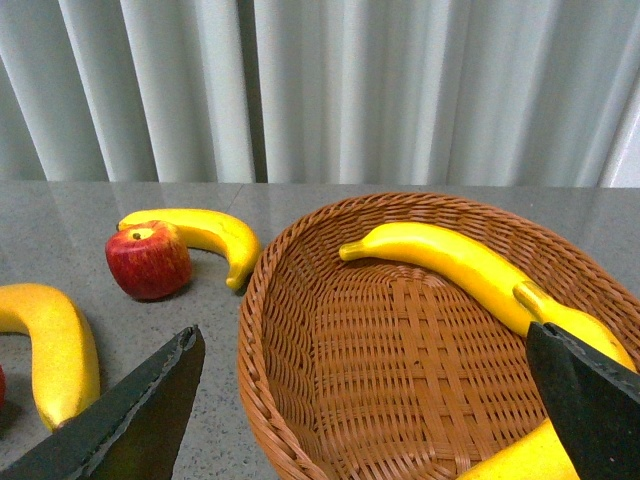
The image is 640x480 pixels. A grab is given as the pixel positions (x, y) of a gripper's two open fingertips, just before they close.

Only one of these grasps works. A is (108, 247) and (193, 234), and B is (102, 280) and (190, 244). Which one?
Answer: B

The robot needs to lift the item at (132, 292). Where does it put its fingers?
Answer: [[102, 271], [196, 255]]

